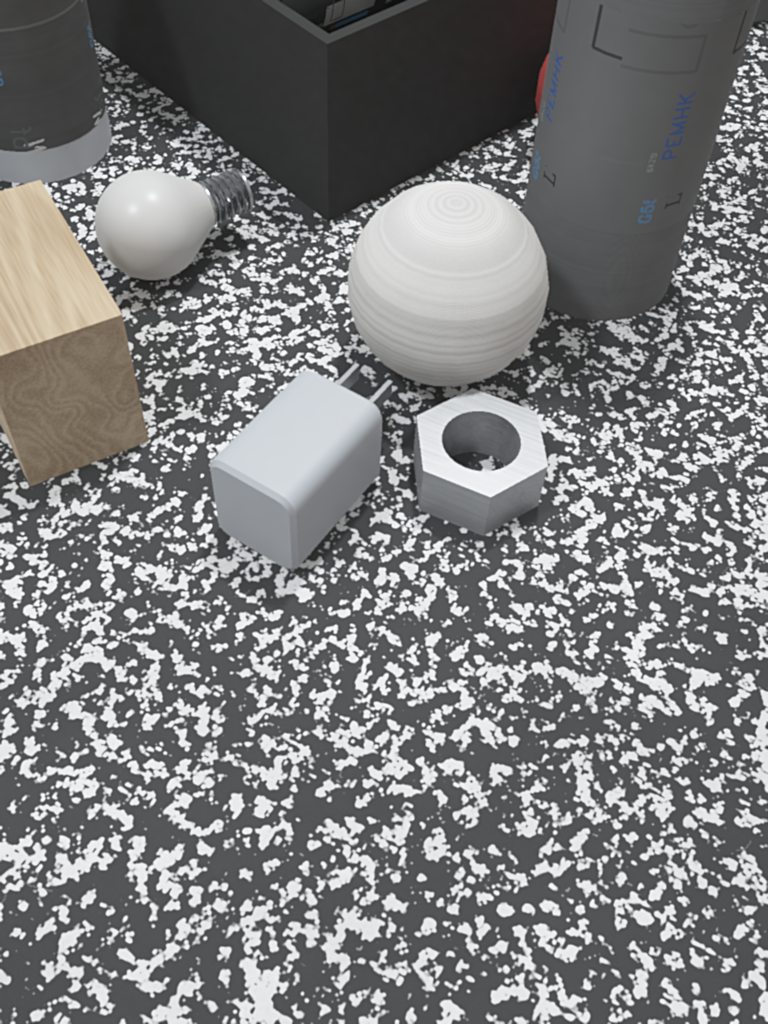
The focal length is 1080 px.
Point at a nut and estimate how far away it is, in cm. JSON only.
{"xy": [488, 436], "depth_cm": 35.4}
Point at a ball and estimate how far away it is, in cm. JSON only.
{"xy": [447, 283], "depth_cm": 32.9}
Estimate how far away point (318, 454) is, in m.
0.313
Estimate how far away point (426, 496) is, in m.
0.339
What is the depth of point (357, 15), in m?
0.487
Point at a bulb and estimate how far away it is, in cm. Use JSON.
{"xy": [164, 218], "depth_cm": 37.9}
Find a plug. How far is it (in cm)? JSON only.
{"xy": [299, 466], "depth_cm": 31.0}
